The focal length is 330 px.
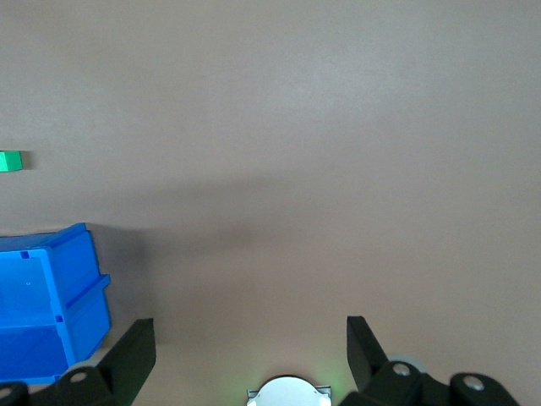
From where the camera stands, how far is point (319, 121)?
58.7 cm

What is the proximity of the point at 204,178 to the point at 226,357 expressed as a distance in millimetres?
398

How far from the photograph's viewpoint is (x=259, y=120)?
59.2 cm

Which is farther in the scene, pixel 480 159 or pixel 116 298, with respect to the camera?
pixel 116 298

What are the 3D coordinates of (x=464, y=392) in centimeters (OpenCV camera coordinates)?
(5.4, 5.3, 9.2)

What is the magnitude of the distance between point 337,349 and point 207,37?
664 millimetres

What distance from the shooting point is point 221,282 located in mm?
672

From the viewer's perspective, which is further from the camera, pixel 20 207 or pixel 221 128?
pixel 20 207

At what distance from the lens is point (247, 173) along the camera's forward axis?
0.617 metres

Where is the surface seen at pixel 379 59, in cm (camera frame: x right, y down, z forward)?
(18.3, -24.8, 55.8)

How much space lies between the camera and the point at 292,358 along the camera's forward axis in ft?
2.320

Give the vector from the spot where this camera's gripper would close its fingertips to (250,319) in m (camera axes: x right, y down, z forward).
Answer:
(-0.036, 0.183, 0.526)

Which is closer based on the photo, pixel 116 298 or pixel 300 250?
pixel 300 250

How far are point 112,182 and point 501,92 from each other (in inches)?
28.68

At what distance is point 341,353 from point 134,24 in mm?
754

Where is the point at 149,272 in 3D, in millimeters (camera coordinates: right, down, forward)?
(-256, 142, 676)

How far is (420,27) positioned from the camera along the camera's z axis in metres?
0.543

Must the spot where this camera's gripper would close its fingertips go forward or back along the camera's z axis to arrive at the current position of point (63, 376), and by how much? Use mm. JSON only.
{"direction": "back", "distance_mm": 59}

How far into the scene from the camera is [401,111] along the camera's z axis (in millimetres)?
576

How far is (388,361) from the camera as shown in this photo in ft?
0.374

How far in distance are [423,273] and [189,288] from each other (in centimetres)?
47.5

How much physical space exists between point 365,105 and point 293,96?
0.420 feet

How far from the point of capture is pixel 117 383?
0.375 feet

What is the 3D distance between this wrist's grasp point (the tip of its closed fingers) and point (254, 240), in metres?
0.484

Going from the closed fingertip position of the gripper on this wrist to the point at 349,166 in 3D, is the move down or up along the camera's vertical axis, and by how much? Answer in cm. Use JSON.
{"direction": "up", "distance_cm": 13.0}
